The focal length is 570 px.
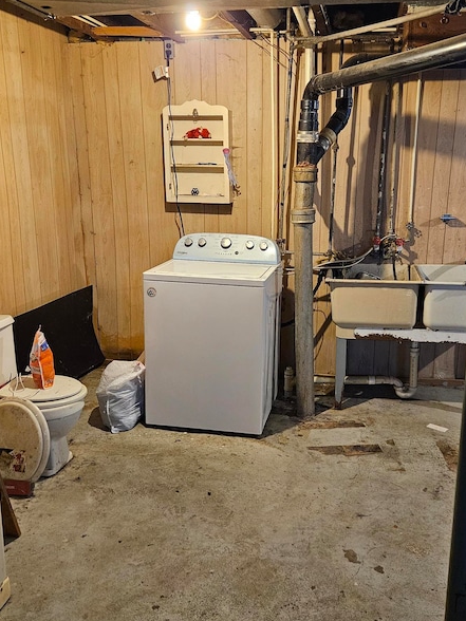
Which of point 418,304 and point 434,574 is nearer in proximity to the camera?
point 434,574

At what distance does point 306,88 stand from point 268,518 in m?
2.27

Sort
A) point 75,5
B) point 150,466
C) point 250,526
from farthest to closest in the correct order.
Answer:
1. point 150,466
2. point 250,526
3. point 75,5

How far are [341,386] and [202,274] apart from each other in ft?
3.83

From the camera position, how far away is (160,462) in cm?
295

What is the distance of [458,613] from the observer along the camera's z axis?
1.26m

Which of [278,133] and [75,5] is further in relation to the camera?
[278,133]

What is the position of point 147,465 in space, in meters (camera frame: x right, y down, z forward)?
(-0.43, 0.79, 2.91)

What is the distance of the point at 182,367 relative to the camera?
3190 millimetres

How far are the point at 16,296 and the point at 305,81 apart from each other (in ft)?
7.07

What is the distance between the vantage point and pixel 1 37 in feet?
10.4

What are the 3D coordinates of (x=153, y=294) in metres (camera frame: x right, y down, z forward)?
(-0.43, -0.09, 3.15)

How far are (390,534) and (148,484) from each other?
1137 mm

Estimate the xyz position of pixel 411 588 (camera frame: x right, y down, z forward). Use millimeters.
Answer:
(644, 1004, 2012)

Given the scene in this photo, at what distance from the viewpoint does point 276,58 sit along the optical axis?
357 cm

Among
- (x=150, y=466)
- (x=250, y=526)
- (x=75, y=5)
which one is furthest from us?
(x=150, y=466)

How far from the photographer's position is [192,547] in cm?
226

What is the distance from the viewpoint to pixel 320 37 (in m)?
2.90

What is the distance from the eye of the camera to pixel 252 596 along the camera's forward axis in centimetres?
199

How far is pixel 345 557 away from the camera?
2.19 meters

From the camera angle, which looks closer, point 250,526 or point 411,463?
point 250,526

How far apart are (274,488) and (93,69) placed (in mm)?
2966

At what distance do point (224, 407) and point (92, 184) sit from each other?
6.35 ft
